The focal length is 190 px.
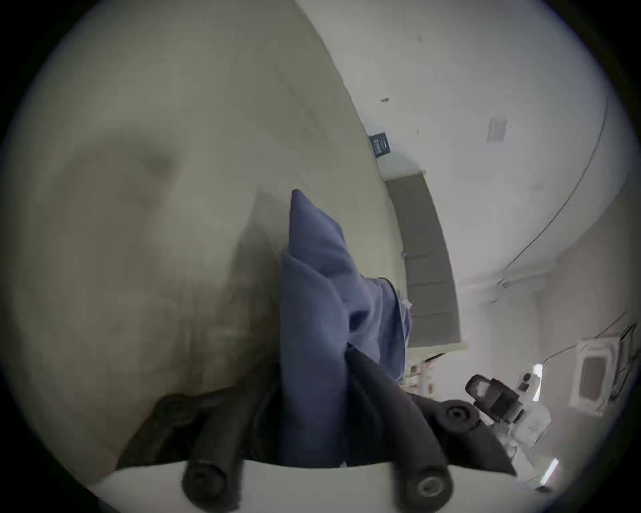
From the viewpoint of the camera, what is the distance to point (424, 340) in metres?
0.795

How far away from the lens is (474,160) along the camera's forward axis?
100.1 cm

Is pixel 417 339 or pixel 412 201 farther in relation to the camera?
pixel 412 201

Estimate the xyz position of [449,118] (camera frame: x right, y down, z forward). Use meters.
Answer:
(0.791, -0.859, 0.776)

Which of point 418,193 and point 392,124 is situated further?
point 418,193

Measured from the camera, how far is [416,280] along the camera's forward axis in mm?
916

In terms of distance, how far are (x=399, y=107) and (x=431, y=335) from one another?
1.255m

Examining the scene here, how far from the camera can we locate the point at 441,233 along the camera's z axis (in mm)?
949

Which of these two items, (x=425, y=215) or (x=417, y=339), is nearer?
(x=417, y=339)

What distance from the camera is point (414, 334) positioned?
32.55 inches

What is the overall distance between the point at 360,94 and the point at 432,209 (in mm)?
802

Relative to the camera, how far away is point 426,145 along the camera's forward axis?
1013mm

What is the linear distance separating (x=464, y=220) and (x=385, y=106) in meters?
1.547

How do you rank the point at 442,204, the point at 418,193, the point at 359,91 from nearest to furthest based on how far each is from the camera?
the point at 359,91 < the point at 418,193 < the point at 442,204

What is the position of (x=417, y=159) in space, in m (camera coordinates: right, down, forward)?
(0.692, -0.704, 1.128)

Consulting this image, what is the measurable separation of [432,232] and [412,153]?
59.4cm

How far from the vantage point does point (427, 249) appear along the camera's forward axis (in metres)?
0.949

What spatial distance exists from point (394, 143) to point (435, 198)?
28.83 inches

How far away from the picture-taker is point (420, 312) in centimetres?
85.2

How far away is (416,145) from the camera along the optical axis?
3.367ft

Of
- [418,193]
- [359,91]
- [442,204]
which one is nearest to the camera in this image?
[359,91]

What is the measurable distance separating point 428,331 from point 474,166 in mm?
1304

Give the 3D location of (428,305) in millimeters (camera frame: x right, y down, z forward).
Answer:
(546, 247, 846)
